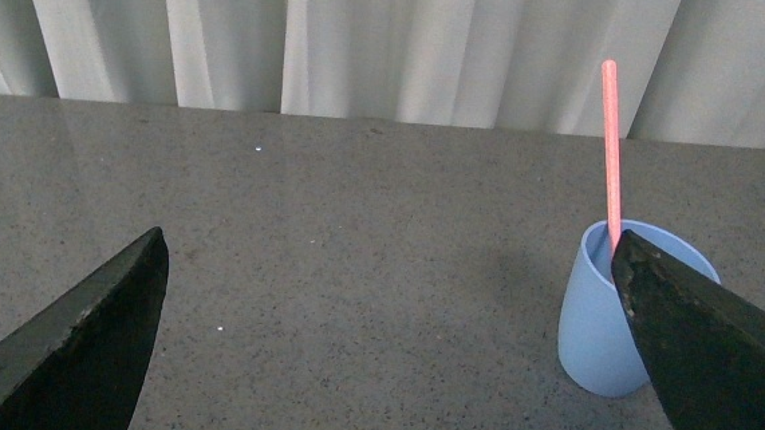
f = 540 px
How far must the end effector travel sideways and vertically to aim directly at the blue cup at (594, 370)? 0.162 metres to the right and 0.239 metres down in the gripper's own frame.
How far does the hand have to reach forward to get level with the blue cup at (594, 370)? 0.148 metres.
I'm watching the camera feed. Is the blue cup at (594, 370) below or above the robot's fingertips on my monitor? In the photo, the blue cup at (594, 370) is below the robot's fingertips.
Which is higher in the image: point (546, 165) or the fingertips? In the image, point (546, 165) appears higher than the fingertips.
